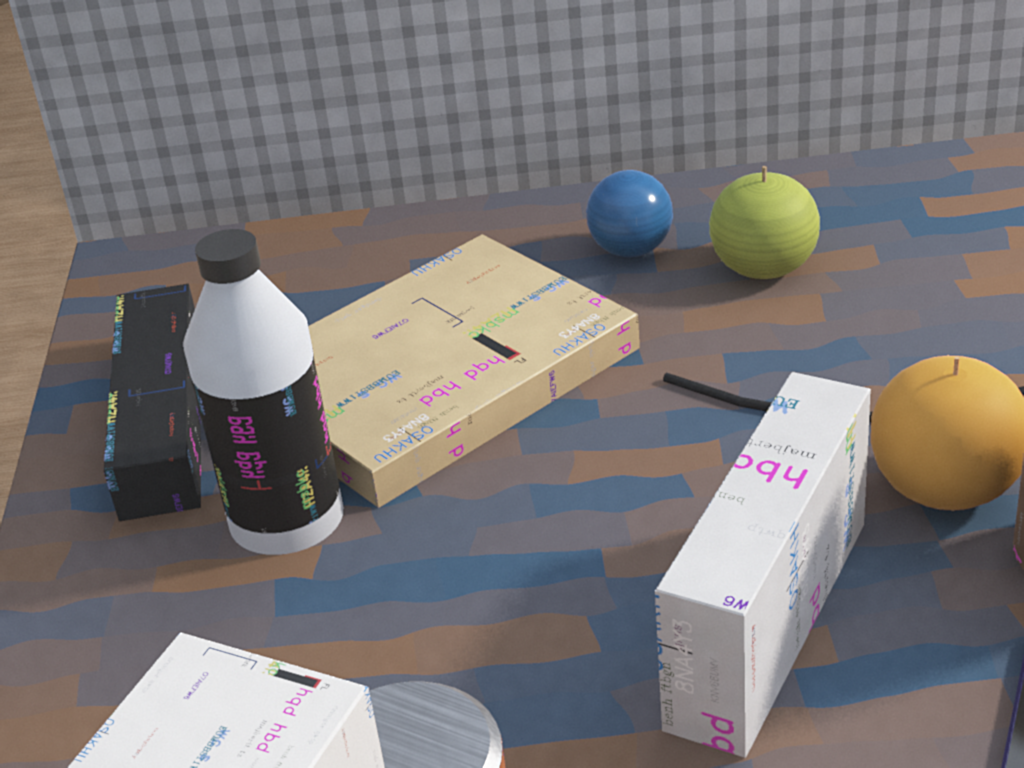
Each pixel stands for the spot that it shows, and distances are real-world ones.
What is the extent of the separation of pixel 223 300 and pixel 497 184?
447mm

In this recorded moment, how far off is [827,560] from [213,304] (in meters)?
0.32

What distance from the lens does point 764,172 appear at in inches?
39.97

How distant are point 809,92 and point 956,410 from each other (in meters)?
0.44

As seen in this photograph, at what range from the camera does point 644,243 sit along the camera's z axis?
41.56 inches

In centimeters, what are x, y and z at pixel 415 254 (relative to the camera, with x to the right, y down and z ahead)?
(-6.5, -8.8, 111.1)

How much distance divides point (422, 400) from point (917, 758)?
0.35 meters

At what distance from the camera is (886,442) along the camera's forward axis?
0.83 metres

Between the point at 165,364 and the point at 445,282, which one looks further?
the point at 445,282

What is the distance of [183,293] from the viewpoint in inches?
40.33

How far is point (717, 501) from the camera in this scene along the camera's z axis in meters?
0.74

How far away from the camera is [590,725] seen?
0.76 meters

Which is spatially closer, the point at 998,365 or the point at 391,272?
the point at 998,365

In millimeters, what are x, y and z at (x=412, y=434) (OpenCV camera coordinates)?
(-55, 28, 905)

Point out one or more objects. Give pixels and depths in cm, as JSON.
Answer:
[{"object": "bottle", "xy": [260, 402], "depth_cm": 81.5}]

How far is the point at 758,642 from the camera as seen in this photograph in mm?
710

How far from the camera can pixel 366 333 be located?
38.99 inches
